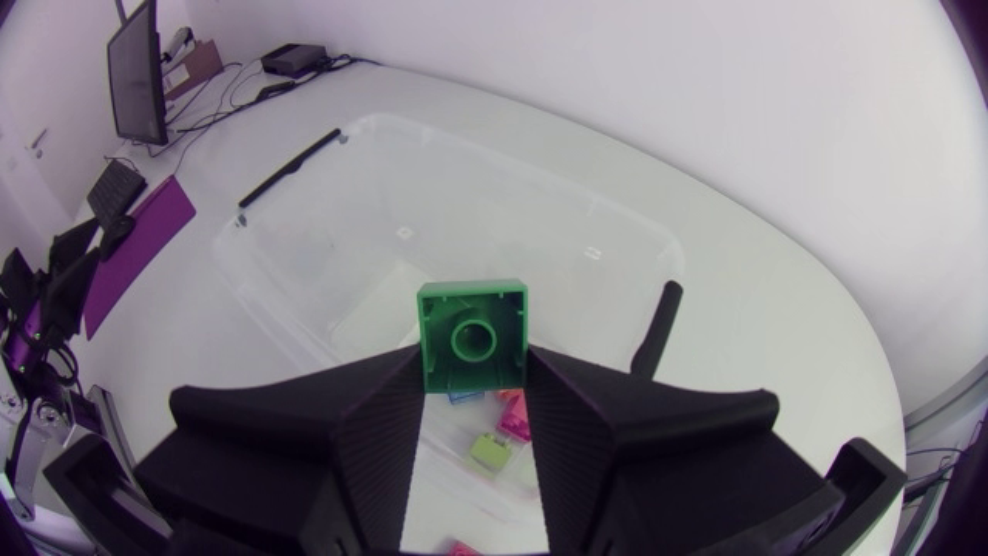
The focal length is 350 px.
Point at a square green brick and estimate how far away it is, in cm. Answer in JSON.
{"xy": [471, 311], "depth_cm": 10.7}
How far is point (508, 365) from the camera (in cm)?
10.8
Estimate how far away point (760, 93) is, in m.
0.33
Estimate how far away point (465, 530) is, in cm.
23.8
